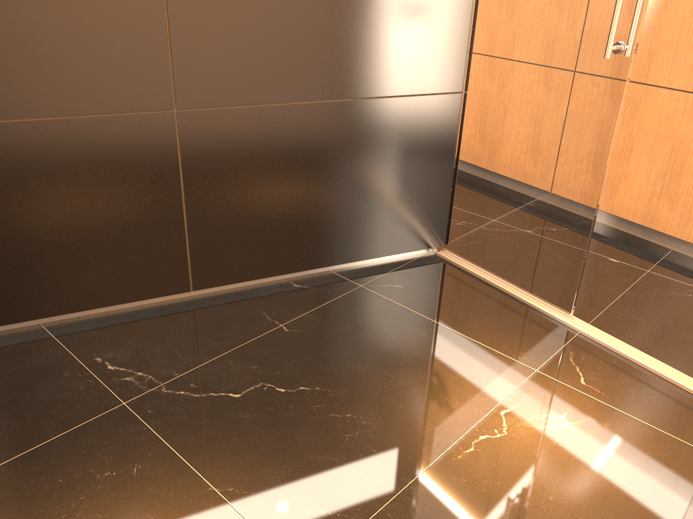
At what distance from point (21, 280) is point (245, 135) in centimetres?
114

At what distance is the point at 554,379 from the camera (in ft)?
8.16

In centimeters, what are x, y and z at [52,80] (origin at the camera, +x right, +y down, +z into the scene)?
(-112, -68, 229)

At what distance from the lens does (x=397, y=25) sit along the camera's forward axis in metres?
2.79

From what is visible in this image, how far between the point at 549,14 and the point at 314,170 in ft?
4.12

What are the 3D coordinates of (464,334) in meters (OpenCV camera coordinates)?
(0.54, 0.34, 2.77)

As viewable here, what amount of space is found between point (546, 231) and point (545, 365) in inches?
26.5

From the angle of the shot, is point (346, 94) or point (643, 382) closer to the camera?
point (643, 382)

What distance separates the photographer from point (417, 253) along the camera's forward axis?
351 cm

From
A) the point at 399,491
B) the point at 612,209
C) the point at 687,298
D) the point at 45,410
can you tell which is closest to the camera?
the point at 399,491

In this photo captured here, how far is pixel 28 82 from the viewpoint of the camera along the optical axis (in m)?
2.25

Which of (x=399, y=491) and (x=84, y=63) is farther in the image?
(x=84, y=63)

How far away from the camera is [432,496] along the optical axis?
1919mm

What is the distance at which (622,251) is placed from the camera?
364cm

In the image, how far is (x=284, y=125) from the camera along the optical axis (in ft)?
9.07

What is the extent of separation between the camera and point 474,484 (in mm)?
1970

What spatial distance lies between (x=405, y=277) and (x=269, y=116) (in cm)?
113

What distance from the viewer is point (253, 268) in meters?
3.01

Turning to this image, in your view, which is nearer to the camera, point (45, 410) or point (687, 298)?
point (45, 410)

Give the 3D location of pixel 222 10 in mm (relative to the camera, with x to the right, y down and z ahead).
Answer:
(-505, -1013, 2439)

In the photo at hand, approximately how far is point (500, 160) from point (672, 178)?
127 cm

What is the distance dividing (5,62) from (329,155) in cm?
139

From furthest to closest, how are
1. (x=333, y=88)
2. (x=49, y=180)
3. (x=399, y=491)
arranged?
(x=333, y=88), (x=49, y=180), (x=399, y=491)
